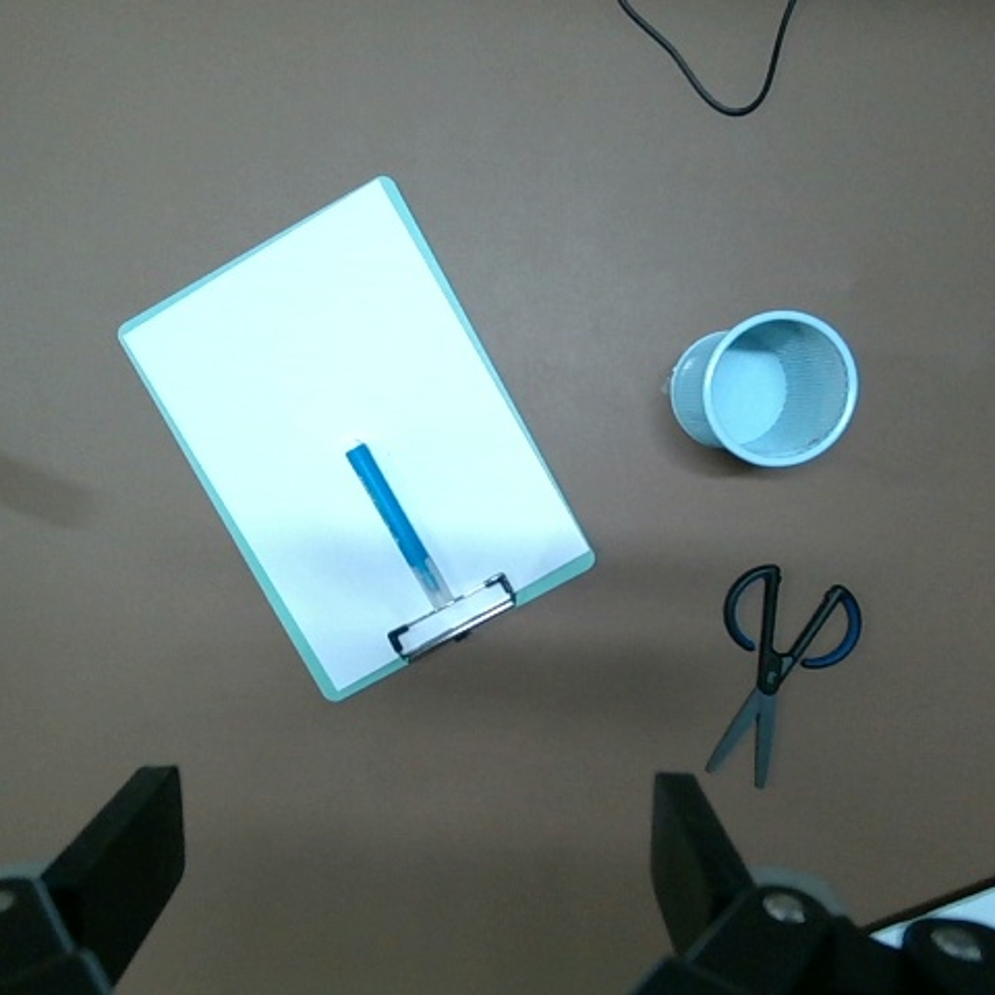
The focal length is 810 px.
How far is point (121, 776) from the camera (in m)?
0.599
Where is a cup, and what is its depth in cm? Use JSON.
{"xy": [765, 392], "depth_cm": 55.1}
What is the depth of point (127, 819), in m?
0.127
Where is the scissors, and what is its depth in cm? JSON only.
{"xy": [774, 664], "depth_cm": 57.1}
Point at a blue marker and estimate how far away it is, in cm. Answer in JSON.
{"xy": [363, 465], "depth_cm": 55.7}
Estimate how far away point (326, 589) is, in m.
0.578
